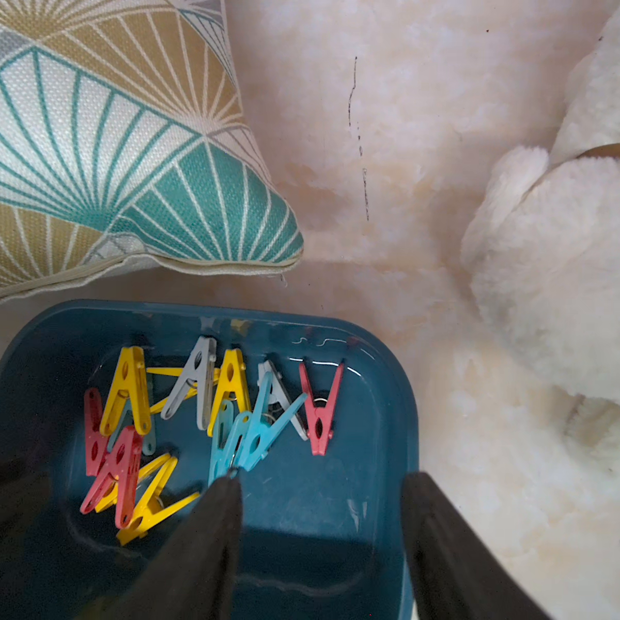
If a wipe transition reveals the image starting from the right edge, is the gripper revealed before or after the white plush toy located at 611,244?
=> after
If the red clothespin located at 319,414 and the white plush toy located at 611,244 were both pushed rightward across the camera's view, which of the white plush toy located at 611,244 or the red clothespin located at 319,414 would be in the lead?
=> the white plush toy
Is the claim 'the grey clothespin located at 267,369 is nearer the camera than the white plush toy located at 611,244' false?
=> yes
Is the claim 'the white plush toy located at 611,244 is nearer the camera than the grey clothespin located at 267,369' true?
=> yes
